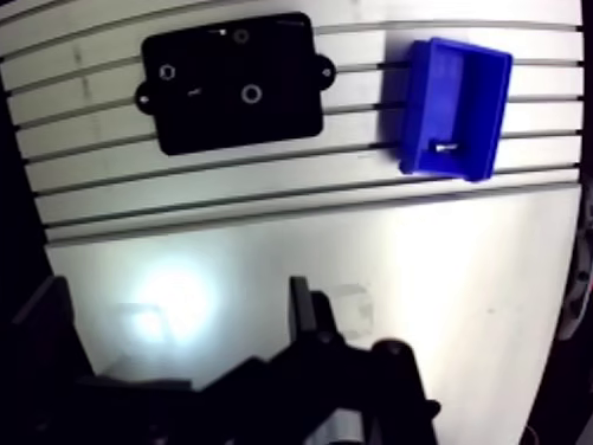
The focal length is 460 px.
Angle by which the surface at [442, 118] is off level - 2 degrees
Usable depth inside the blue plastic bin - 0.070 metres
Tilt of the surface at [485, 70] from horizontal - 82 degrees
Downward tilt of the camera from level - 68 degrees
